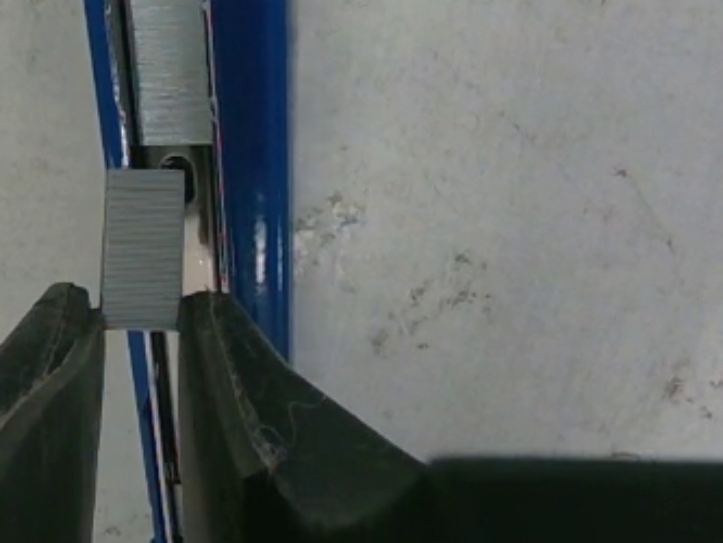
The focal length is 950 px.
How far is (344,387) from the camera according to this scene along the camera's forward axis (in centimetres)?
20.8

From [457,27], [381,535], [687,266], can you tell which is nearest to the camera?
[381,535]

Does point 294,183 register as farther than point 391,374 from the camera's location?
No

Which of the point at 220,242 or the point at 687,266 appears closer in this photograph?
the point at 220,242

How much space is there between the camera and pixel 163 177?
14.6cm

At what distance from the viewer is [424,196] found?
0.187m

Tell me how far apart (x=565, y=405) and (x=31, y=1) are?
0.136 m

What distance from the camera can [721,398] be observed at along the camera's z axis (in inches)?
8.36

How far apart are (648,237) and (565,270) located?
0.052ft

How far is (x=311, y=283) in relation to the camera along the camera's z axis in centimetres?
19.5

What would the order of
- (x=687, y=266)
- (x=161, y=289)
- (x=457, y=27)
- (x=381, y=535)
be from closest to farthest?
(x=381, y=535) → (x=161, y=289) → (x=457, y=27) → (x=687, y=266)

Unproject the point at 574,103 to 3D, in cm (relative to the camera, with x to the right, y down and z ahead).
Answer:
(3.7, -3.1, 18.0)

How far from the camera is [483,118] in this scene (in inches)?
7.11

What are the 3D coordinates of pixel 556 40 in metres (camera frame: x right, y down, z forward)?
(0.034, -0.041, 0.175)

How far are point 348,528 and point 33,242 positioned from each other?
15.8cm

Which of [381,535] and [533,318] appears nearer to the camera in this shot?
[381,535]

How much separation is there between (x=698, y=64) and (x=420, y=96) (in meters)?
0.048

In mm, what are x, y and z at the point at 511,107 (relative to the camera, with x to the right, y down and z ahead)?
(26, -30, 180)

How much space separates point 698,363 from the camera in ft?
0.684

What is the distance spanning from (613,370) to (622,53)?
0.066 m

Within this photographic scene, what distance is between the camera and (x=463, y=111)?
18.0 cm

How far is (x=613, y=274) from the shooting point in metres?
0.198

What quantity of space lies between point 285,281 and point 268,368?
8.1 centimetres
